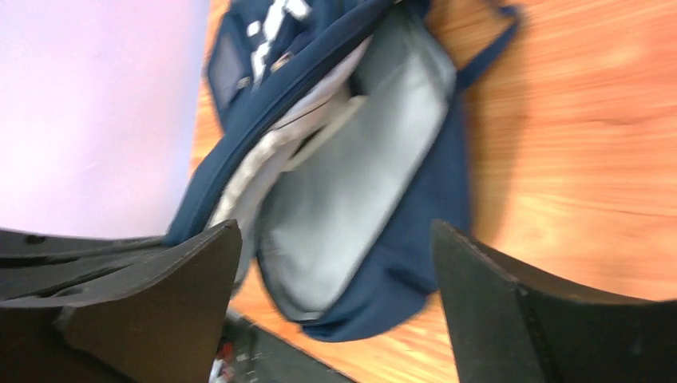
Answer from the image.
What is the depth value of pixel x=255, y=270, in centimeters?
51.1
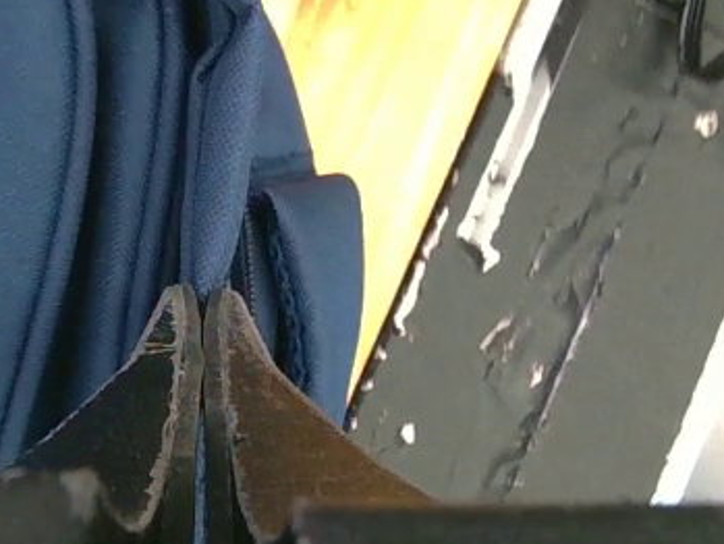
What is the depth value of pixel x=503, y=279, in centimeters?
30.5
